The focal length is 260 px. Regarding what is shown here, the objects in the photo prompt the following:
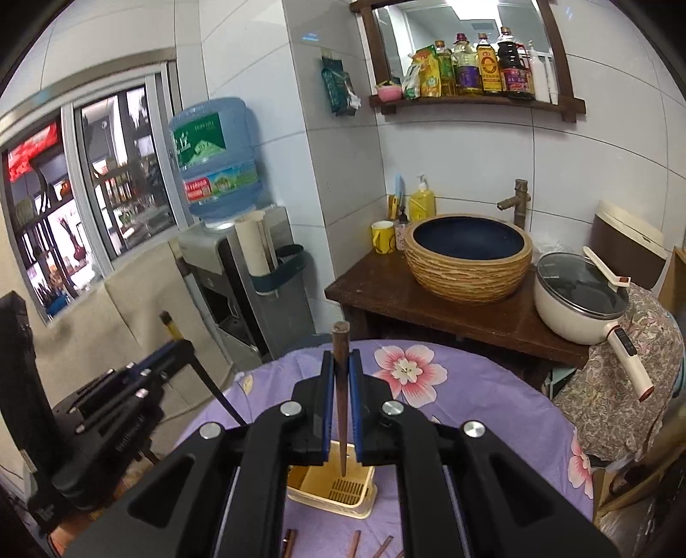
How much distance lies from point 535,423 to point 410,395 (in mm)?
250

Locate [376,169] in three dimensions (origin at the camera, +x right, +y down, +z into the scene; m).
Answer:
(0.131, -0.470, 0.941)

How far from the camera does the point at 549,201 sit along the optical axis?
65.1cm

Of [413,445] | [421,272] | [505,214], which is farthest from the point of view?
[505,214]

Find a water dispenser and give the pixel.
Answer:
(240, 266)

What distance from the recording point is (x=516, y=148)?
0.636m

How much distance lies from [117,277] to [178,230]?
31.0cm

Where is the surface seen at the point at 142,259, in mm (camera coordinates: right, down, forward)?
(-729, -113, 748)

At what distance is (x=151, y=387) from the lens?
4.46 inches

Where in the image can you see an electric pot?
(579, 296)

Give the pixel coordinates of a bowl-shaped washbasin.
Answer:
(467, 257)

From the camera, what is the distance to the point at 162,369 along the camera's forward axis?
0.134 meters

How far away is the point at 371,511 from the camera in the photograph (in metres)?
0.283

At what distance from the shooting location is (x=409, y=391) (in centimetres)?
46.0

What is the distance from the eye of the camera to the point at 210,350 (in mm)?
1059

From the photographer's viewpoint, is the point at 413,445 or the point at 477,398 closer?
the point at 413,445

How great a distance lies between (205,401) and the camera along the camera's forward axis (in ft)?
3.484

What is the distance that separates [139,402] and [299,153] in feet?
2.450

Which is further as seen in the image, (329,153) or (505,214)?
(505,214)

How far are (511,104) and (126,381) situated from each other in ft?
3.308

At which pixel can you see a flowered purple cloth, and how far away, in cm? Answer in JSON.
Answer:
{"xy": [471, 412], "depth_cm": 39.0}
